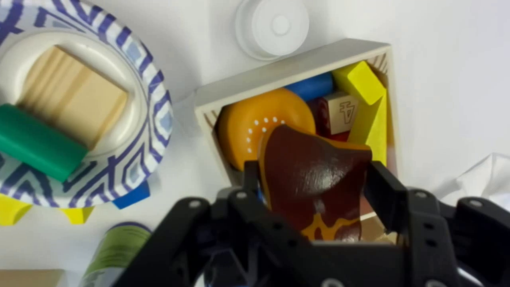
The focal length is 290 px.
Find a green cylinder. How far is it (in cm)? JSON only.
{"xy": [40, 141], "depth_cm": 20.6}
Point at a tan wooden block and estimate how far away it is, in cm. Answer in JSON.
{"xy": [77, 95], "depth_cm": 21.8}
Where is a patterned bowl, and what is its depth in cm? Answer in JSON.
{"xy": [156, 119], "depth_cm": 20.9}
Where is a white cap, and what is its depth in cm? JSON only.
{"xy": [281, 24], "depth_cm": 18.4}
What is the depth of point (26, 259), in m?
0.269
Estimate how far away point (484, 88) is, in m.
0.281
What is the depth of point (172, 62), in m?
0.230
